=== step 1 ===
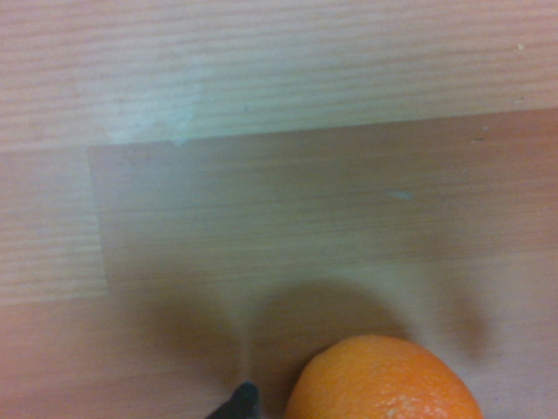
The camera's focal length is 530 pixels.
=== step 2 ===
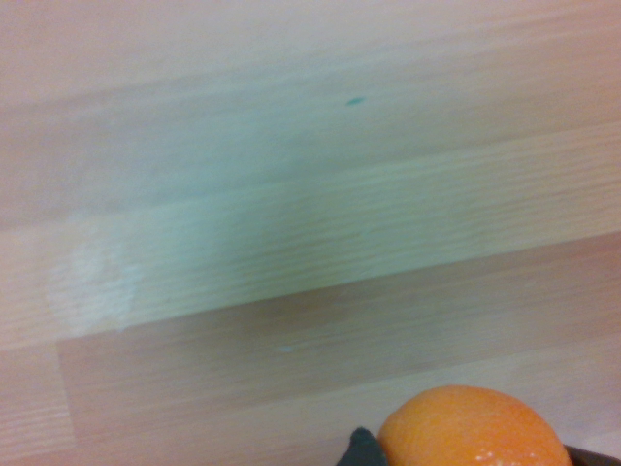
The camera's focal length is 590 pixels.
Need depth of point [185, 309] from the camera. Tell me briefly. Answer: Roughly 0.206 meters.
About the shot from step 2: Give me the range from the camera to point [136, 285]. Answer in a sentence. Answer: It's 0.203 meters away.
